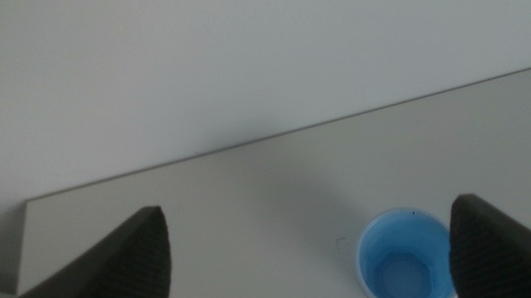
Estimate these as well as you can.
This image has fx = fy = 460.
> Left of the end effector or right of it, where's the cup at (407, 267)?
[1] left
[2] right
2
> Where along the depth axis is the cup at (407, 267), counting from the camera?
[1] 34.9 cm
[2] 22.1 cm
1
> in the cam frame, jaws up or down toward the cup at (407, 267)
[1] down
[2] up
1
